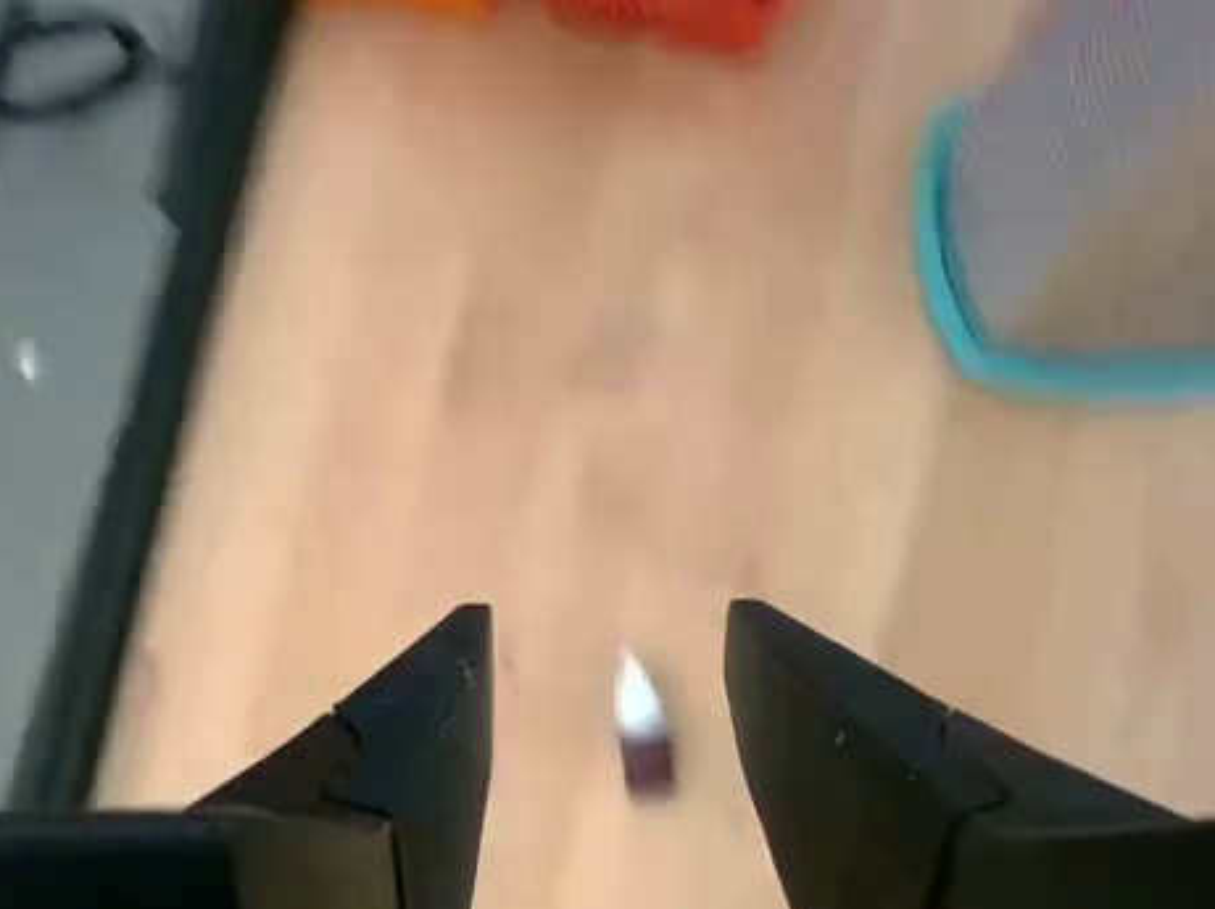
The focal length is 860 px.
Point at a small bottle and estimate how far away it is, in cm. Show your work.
Position in the image: (644, 733)
Endpoints: (631, 650), (654, 796)
Span in pixels = √((654 − 631)² + (796 − 650)²) = 148 px
Real span ≈ 5.3 cm
Distance = focal length × real span / span in pixels = 860 × 5.3 / 148 = 30.8 cm
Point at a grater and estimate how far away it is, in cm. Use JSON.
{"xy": [1153, 212], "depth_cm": 19.8}
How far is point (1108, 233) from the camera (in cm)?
21.3
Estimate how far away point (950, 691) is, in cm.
29.8
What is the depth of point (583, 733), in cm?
32.5
